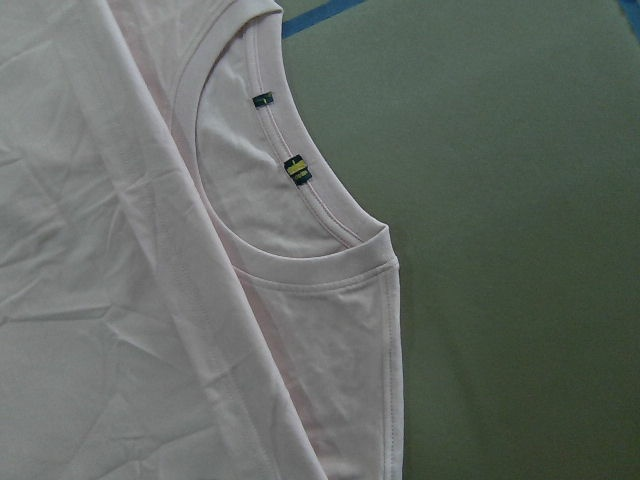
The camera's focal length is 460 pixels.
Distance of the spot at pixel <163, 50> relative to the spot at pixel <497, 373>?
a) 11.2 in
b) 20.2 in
a
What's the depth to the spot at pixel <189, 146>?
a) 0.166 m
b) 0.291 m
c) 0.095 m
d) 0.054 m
b
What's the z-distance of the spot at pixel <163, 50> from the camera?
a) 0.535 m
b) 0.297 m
b
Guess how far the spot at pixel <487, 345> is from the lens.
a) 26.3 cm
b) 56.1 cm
a
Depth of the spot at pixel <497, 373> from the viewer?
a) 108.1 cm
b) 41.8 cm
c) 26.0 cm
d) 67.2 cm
c
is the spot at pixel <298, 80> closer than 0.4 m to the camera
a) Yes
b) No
a
